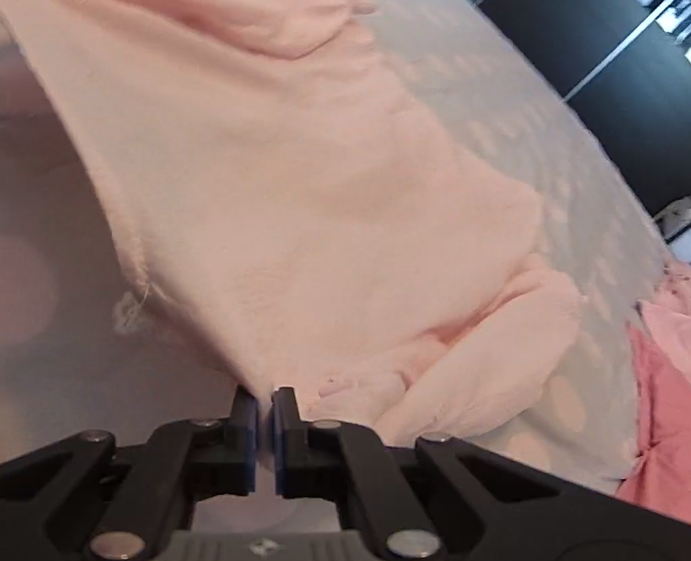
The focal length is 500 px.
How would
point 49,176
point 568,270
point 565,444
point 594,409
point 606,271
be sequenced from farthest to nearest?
point 606,271 → point 568,270 → point 594,409 → point 565,444 → point 49,176

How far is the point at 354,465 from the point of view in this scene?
0.263 feet

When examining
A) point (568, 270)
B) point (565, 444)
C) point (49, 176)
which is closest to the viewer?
point (49, 176)

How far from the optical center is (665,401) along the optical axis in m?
0.661

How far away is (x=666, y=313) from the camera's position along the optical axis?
0.896 meters

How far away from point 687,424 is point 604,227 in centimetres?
47.7

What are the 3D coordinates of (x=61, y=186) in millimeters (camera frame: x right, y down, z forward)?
(-173, -59, 275)

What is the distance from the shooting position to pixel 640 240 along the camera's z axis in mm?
1165

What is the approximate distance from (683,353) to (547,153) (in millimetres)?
494

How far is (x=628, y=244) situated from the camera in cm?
104.7

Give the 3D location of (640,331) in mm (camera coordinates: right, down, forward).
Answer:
(531, 87, 793)

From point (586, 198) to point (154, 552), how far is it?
43.21 inches

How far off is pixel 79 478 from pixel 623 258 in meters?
1.094

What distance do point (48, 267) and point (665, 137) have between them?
8.480 feet

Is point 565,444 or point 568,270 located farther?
point 568,270

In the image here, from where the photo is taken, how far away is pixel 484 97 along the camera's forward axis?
0.906 meters

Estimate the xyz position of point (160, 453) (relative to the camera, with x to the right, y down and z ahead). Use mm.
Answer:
(-31, 30, 80)

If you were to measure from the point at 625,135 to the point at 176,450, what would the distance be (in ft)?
8.580

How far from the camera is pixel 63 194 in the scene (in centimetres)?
27.4

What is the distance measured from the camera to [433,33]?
96.6 cm

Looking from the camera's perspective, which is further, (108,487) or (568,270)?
(568,270)

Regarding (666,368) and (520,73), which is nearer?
(666,368)

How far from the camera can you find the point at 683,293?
101.4cm
